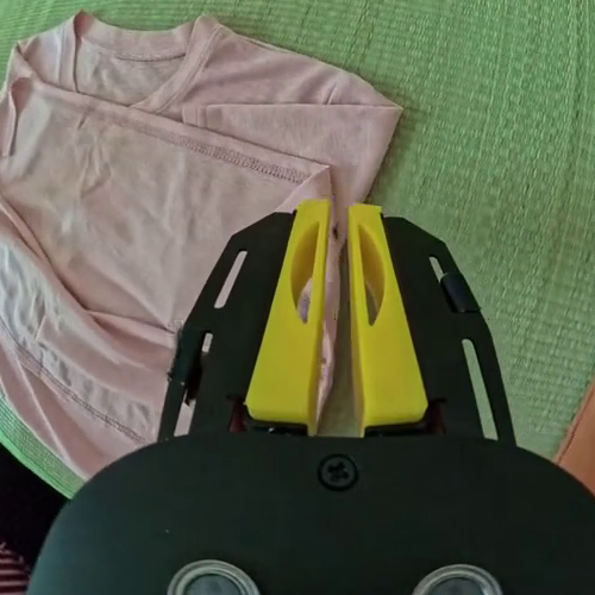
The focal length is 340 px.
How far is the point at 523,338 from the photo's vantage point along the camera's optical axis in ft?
0.872

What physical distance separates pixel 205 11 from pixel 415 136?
28.6 cm

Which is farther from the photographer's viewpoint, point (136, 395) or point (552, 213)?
point (136, 395)

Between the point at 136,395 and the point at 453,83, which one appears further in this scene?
the point at 136,395

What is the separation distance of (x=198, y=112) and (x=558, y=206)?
0.365 meters

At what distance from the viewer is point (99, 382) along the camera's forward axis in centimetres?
38.3

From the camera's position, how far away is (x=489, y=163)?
24.6cm

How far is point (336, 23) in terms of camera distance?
0.254 metres

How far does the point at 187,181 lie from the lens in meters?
0.319

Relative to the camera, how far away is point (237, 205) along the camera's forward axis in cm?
30.7

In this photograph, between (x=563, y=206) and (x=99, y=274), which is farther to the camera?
(x=99, y=274)

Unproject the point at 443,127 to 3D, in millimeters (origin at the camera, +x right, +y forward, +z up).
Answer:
(128, 251, 146)

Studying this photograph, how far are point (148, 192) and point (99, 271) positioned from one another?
0.113m

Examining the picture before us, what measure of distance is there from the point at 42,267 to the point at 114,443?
0.807ft

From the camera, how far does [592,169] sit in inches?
8.63

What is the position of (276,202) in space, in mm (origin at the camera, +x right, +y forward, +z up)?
(-20, 296, 84)

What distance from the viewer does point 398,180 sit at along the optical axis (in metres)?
0.270

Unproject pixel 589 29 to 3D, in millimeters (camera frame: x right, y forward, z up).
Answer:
(302, 181, 260)

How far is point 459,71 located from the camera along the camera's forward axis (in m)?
0.235

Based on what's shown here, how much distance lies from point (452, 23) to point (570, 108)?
14.5 centimetres

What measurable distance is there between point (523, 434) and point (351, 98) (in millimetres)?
365
